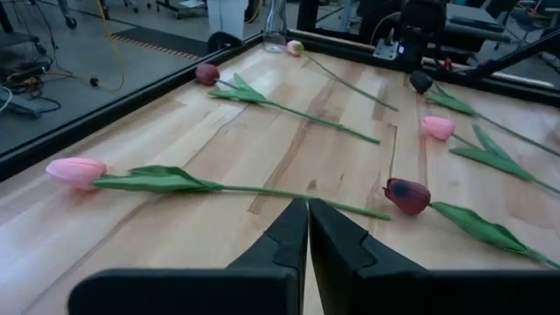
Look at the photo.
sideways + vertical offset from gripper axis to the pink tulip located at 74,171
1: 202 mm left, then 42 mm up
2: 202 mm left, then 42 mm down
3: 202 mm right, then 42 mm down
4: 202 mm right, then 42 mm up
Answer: 2
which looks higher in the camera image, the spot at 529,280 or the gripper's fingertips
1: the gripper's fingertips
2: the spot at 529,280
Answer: 1
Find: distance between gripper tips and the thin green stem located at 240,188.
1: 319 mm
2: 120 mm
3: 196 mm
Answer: 3
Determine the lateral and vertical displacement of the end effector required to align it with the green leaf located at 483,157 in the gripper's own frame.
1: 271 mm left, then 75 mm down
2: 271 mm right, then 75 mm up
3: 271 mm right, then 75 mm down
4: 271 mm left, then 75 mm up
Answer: 3
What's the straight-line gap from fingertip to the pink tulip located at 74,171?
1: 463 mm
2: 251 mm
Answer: 2
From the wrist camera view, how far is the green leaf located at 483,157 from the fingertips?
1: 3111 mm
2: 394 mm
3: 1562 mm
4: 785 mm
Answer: 2
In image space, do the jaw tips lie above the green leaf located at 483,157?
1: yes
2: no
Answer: 2
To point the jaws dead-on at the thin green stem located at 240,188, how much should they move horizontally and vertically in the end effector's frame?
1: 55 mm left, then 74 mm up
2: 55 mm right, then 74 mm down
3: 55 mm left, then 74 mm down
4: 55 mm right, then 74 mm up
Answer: 3
